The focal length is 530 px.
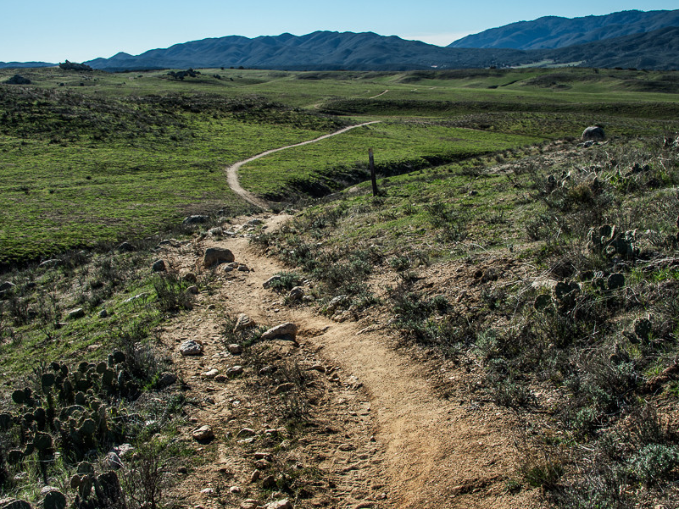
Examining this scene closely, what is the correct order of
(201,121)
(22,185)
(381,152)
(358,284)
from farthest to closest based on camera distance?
(201,121)
(381,152)
(22,185)
(358,284)

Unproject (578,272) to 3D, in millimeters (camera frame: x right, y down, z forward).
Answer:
(3742, 270, 8235)

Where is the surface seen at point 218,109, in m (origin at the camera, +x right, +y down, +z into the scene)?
(-16.53, -19.87, 71.90)

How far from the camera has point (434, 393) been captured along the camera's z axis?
707 centimetres

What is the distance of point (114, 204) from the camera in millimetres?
30042

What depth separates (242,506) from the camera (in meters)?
5.48

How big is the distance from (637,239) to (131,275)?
1413cm

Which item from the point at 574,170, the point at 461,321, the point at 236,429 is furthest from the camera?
the point at 574,170

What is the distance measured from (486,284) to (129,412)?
5954mm

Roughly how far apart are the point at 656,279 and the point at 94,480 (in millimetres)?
7212

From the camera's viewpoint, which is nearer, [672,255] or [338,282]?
[672,255]

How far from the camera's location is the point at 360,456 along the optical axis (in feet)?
20.7

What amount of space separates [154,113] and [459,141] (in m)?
35.4

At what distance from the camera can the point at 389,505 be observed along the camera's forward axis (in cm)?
538

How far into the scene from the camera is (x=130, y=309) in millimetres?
13355

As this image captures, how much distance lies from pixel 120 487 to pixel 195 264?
11413mm

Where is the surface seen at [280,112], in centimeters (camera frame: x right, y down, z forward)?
(-821, -1982, 7286)

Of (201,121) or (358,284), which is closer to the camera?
(358,284)

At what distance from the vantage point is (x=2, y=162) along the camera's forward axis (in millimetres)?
39622

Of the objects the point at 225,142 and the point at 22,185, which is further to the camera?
the point at 225,142

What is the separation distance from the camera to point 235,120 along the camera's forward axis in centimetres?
6503

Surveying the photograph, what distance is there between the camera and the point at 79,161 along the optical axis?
40.6 metres

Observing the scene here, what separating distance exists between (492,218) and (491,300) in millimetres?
4991
